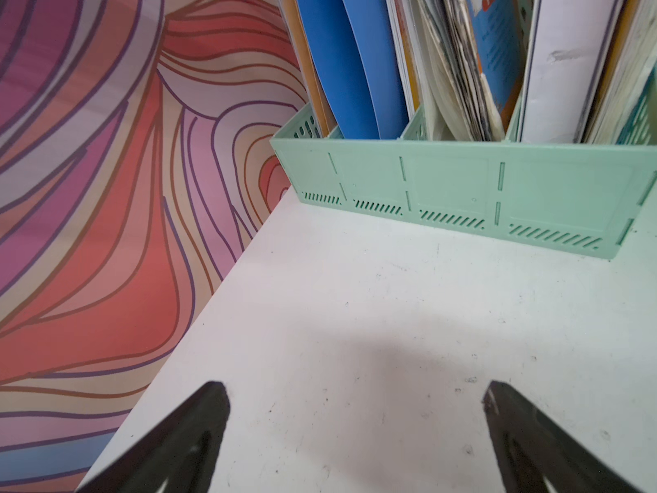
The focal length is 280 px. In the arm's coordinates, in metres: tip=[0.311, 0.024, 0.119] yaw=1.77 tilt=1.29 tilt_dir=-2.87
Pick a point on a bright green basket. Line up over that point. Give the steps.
Bright green basket: at (562, 197)
Where the gripper would land: (399, 464)
Gap right in the image ≈ 0.141 m
Gap up in the image ≈ 0.127 m
Image right, in the arm's axes = (cos(yaw), sin(yaw)) = (cos(1.77), sin(1.77)) = (-0.198, 0.980)
Image up, in the arm's axes = (-sin(yaw), cos(yaw)) = (-0.980, -0.198)
Move = gap right * image right + gap up * image up = 0.141 * (-0.198, 0.980) + 0.127 * (-0.980, -0.198) = (-0.152, 0.113) m
New position = tip + move = (0.311, 0.024) + (-0.152, 0.113) = (0.159, 0.137) m
Length of the move = sqrt((-0.152)^2 + 0.113^2) = 0.189 m
Lined up to begin with (within 0.02 m)? 0.189 >= 0.02, so no
